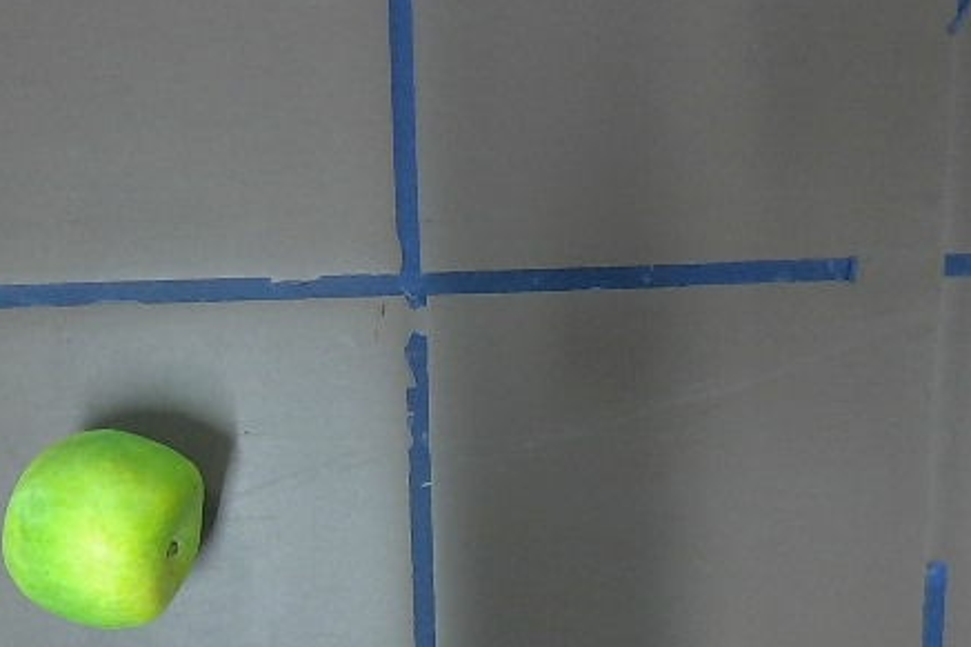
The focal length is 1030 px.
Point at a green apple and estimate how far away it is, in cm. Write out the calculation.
Position in the image: (103, 519)
Opposite edges: (72, 618), (133, 434)
Span in pixels = sqrt((133 - 72)^2 + (618 - 434)^2) = 194 px
Physical span: about 7.7 cm
Distance = focal length * physical span / span in pixels = 1030 * 7.7 / 194 = 40.9 cm
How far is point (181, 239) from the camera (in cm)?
45.4
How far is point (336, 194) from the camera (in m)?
0.451
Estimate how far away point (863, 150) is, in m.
0.448
